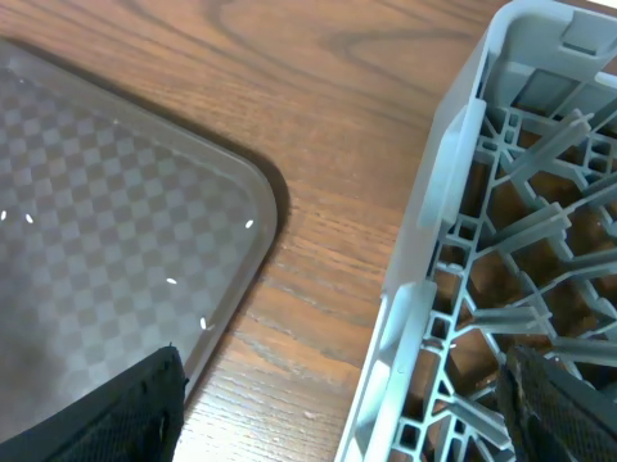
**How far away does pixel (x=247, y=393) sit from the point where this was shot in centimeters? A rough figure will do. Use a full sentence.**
Pixel (x=247, y=393) is at a depth of 27 centimetres.

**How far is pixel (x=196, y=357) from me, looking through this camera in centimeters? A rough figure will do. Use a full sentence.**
Pixel (x=196, y=357) lies at roughly 28 centimetres from the camera.

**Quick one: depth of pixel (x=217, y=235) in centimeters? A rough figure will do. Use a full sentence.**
In camera coordinates, pixel (x=217, y=235) has a depth of 29 centimetres.

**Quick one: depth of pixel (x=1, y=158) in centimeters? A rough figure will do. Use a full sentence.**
Relative to the camera, pixel (x=1, y=158) sits at a depth of 32 centimetres.

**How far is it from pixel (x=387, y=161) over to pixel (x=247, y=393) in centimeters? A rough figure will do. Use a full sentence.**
Going straight from pixel (x=387, y=161) to pixel (x=247, y=393) covers 19 centimetres.

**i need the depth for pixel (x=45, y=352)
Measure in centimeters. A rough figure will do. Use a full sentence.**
Pixel (x=45, y=352) is at a depth of 28 centimetres.

